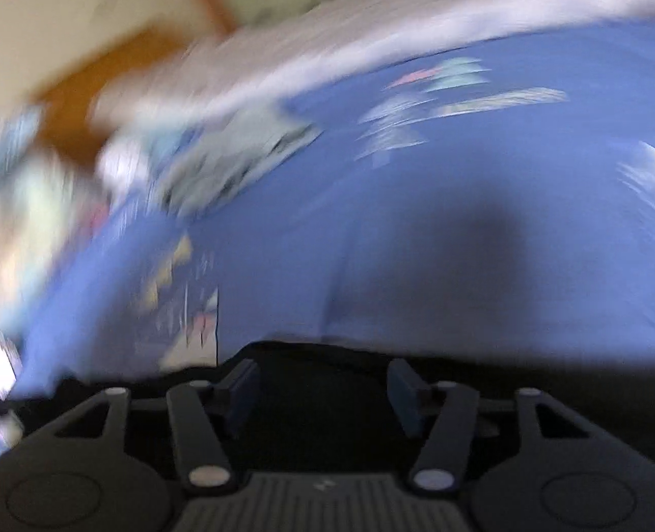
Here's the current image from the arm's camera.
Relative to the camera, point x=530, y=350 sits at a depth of 20.1 cm.
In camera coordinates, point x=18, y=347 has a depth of 57.0 cm.
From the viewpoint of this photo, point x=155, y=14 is 155.5 cm away.
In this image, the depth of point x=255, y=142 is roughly 57.6 cm.
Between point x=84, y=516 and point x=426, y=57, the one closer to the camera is point x=84, y=516.
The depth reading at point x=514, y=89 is 42.3 cm.
